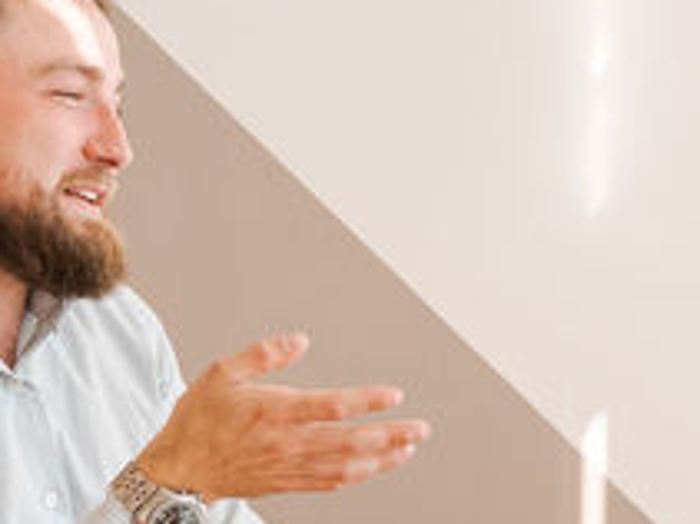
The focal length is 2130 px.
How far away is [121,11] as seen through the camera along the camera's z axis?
293cm

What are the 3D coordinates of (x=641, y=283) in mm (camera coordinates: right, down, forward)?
(435, 32, 3156)

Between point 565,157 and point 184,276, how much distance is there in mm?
585

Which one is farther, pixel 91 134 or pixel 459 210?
pixel 459 210

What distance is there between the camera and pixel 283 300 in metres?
3.01

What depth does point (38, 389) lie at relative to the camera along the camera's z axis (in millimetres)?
2199

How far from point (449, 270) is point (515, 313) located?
121 millimetres

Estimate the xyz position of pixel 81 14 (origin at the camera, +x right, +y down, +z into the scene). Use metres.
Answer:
(-0.27, -0.25, 2.21)

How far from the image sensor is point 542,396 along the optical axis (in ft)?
10.3

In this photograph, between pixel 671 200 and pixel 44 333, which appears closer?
pixel 44 333

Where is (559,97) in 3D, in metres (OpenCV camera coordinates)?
(0.30, -0.24, 3.08)

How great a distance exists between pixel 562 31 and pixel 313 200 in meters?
0.44

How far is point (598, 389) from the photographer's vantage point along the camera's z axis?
316 cm

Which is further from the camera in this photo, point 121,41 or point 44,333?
point 121,41

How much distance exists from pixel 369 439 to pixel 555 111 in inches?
63.5

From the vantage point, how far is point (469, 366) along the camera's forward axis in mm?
3101

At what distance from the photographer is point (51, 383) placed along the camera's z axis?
2.26m

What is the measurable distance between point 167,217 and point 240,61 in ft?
0.79

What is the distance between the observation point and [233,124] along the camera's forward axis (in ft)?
9.78

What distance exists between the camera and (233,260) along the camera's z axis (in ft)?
9.79

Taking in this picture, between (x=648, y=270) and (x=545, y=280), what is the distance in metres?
0.16
